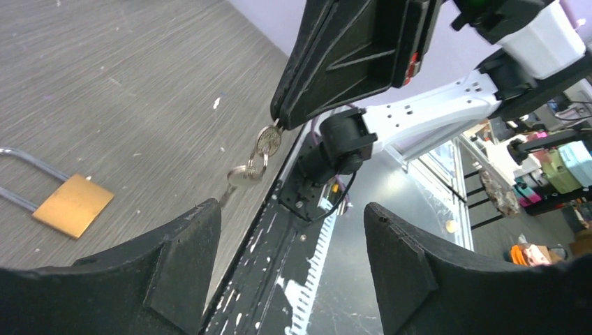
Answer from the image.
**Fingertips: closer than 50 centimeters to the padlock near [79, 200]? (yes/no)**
yes

